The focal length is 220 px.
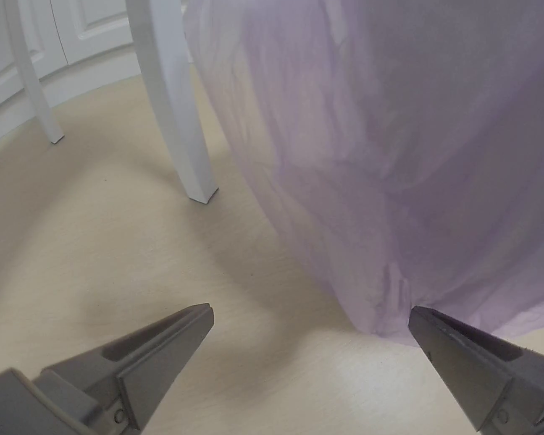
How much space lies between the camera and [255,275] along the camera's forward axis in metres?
0.190

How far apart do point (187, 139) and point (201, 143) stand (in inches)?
0.70

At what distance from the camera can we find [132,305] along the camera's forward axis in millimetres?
174

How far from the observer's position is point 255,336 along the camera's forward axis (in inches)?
6.41

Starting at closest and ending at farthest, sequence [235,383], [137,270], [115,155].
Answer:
[235,383] < [137,270] < [115,155]

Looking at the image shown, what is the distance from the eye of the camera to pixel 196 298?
0.179m

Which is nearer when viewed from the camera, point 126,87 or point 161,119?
point 161,119

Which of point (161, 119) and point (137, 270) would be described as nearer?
point (161, 119)

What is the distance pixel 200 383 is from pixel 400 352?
0.161 metres

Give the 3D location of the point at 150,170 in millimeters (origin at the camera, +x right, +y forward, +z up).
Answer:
(-159, 263, 58)

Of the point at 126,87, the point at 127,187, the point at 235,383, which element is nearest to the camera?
the point at 235,383

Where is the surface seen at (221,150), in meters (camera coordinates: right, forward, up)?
(-0.069, 0.282, 0.088)

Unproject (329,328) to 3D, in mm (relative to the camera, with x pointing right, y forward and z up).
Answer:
(44, 163, -92)

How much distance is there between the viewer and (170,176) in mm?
256

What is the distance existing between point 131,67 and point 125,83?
1.77 inches

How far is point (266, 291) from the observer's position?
0.599 ft

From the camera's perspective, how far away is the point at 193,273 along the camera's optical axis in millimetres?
192

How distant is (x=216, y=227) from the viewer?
8.56 inches

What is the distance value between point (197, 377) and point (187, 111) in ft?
0.660

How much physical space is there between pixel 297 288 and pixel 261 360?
0.066 meters

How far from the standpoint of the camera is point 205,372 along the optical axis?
0.147 metres

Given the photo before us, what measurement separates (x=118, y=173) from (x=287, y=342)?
0.935 feet

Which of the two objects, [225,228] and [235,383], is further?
[225,228]
